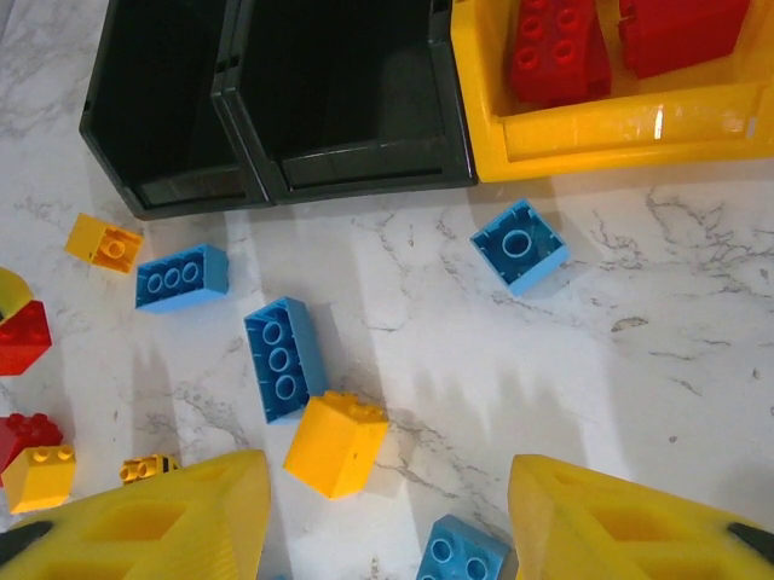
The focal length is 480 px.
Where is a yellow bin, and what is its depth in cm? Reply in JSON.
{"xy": [708, 111], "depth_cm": 17.7}
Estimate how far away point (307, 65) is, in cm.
28.7
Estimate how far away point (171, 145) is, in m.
0.340
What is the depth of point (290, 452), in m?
0.233
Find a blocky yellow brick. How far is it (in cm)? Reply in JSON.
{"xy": [39, 477], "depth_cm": 32.2}
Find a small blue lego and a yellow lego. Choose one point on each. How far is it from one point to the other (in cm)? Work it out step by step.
Small blue lego: at (517, 244), depth: about 22.1 cm
Yellow lego: at (340, 435), depth: about 22.3 cm
Difference in the image plane: about 12.1 cm
Depth difference = 22.3 - 22.1 = 0.2 cm
Distance = sqrt(difference in the image plane^2 + depth difference^2) = sqrt(12.1^2 + 0.2^2) = 12.1 cm
